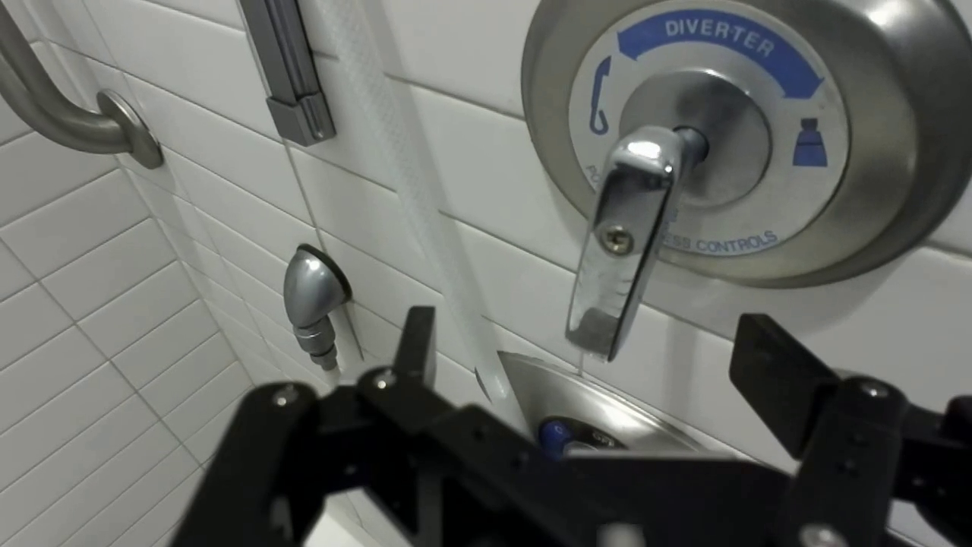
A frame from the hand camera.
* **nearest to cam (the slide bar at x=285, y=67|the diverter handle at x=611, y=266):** diverter handle
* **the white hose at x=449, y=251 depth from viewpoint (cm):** 31.9
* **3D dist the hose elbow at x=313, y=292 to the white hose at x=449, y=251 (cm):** 18.6
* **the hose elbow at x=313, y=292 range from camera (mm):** 457
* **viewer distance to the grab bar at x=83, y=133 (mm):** 502
